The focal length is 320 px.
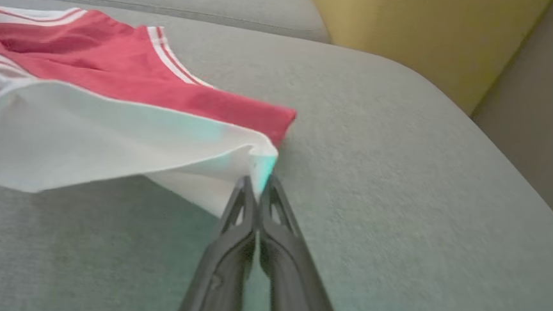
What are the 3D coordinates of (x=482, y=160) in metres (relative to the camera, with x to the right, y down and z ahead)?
(0.181, 0.004, 0.288)

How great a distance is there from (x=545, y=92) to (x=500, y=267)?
0.518 meters

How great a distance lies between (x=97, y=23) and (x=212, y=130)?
0.663 ft

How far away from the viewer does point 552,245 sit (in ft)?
0.733

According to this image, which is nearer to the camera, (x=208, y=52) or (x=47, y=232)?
(x=47, y=232)

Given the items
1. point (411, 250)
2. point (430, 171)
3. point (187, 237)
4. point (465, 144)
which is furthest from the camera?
point (465, 144)

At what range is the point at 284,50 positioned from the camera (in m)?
0.370

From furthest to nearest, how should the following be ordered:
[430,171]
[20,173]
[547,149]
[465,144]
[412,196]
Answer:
[547,149] > [465,144] > [430,171] > [412,196] > [20,173]

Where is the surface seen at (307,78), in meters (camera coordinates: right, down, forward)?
(0.031, -0.078, 0.325)

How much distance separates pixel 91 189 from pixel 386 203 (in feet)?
0.595

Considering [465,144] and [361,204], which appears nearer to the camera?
[361,204]

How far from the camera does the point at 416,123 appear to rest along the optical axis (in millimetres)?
310

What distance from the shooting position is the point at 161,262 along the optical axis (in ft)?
0.488

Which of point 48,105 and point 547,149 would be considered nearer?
point 48,105

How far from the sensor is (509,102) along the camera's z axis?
2.038 feet

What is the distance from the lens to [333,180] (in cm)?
21.7

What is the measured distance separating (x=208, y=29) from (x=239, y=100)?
219mm

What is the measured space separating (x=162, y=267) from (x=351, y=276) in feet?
0.317

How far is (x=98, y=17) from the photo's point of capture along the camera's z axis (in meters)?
0.269

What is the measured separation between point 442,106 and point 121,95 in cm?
33.4

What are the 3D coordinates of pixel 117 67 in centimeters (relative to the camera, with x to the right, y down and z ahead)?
(-11.8, -6.5, 22.6)

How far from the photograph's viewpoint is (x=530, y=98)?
58.4 centimetres

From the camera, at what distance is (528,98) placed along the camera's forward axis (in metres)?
0.586
